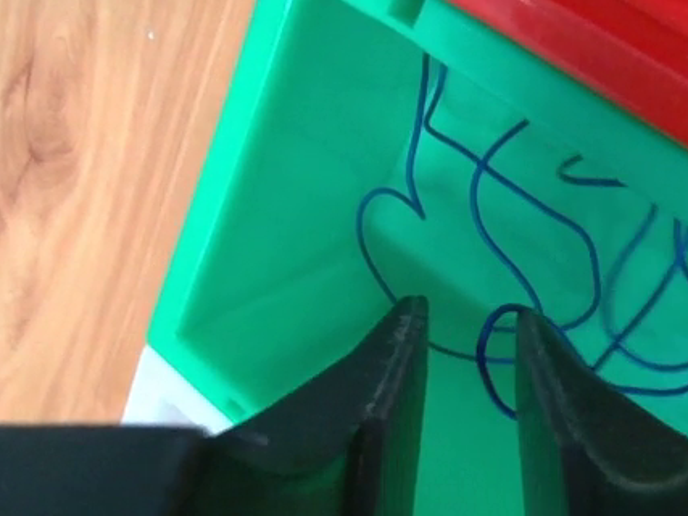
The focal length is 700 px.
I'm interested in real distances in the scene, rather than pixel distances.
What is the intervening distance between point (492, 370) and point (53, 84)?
0.23 m

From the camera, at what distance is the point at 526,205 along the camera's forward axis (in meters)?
0.21

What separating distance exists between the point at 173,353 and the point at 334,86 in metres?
0.08

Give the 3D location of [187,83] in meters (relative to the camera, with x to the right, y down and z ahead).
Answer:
(-0.059, -0.069, 0.284)

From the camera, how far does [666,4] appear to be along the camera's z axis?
16.8 cm

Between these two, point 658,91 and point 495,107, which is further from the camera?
point 495,107

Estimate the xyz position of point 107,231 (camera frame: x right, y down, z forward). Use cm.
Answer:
(-10.4, -1.2, 33.6)

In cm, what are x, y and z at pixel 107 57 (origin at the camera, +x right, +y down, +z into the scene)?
(-9.6, -8.4, 30.7)

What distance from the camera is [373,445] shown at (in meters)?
0.08

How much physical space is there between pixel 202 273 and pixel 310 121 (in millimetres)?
47

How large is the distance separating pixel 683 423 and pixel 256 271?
0.13 metres

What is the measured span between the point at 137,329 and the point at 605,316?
0.728ft

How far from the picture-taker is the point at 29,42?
13.18 inches

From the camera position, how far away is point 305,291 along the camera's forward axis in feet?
0.73

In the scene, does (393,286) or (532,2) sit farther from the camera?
(393,286)

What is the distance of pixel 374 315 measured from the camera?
235mm

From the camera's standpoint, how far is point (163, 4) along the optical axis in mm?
281

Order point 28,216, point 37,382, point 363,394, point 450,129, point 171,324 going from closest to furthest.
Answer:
point 363,394 → point 171,324 → point 450,129 → point 28,216 → point 37,382

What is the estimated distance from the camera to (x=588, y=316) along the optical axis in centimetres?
20.3

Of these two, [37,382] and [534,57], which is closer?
[534,57]

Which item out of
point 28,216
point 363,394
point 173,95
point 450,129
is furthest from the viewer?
point 28,216

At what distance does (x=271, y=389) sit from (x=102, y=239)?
0.18 m

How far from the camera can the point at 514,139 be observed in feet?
0.67
